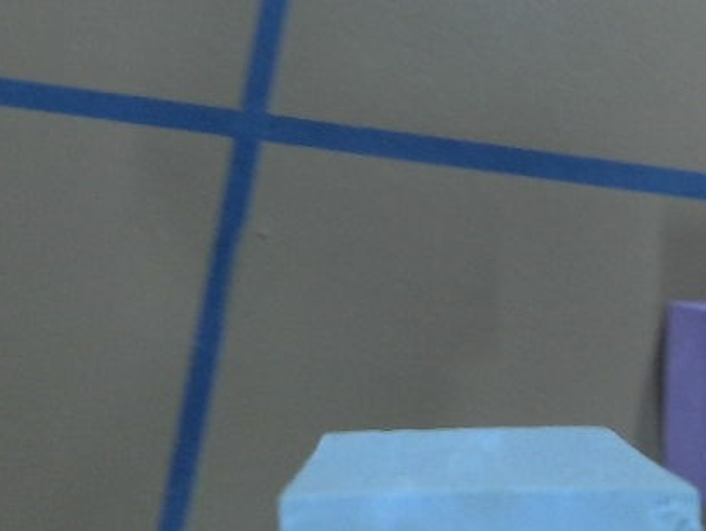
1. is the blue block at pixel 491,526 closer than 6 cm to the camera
No.
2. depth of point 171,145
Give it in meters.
Approximately 0.283 m.
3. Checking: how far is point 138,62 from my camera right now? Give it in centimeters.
Approximately 28.3 cm.
